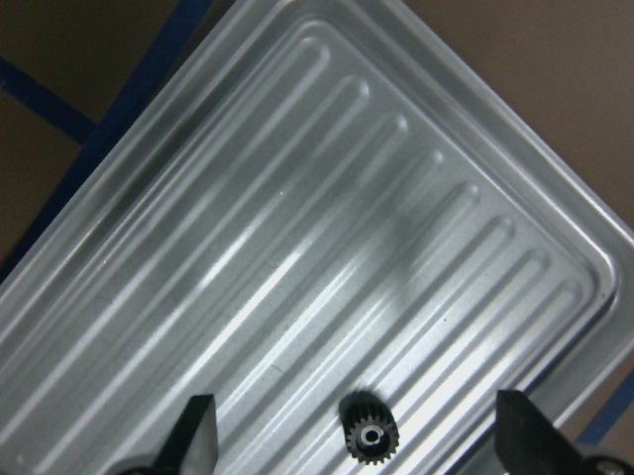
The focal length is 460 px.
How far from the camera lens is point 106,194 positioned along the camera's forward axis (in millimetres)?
172

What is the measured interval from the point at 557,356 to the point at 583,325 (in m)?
0.018

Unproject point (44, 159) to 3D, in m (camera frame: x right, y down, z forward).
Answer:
(-0.104, -0.029, 0.174)

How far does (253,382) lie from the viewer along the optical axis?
18.9cm

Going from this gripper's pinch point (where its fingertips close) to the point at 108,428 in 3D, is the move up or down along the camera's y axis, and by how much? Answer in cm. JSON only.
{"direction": "down", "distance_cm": 2.1}

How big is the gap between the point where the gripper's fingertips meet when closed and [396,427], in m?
0.036

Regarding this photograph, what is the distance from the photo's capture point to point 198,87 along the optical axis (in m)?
0.168

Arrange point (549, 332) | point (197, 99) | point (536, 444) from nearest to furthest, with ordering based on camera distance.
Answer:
point (536, 444), point (197, 99), point (549, 332)

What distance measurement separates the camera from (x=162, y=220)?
0.584ft

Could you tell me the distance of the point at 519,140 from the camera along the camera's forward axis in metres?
0.181

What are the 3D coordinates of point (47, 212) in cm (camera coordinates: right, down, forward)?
(-10.5, -1.0, 17.7)

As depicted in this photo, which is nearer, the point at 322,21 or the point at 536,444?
the point at 536,444

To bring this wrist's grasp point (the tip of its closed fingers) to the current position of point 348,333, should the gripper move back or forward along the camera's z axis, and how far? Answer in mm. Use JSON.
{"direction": "forward", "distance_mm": 29}

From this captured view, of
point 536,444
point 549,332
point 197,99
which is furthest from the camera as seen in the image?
point 549,332

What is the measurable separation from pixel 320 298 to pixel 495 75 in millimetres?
112

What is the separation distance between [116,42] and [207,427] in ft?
0.458

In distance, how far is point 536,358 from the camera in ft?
0.641

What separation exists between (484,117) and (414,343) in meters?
0.095

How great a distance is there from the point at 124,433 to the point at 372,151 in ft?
0.500

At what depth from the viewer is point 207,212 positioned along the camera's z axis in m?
0.179

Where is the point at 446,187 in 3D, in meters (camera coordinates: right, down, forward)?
(0.051, -0.020, 0.184)

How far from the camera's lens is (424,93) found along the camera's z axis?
0.178 m

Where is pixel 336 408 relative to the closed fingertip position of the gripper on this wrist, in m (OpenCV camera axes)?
(-0.005, 0.014, 0.033)

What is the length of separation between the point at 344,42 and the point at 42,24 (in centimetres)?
11.1

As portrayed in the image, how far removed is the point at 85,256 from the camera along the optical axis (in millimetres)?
177

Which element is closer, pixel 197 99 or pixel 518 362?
pixel 197 99

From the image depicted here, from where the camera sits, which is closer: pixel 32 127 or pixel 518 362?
pixel 32 127
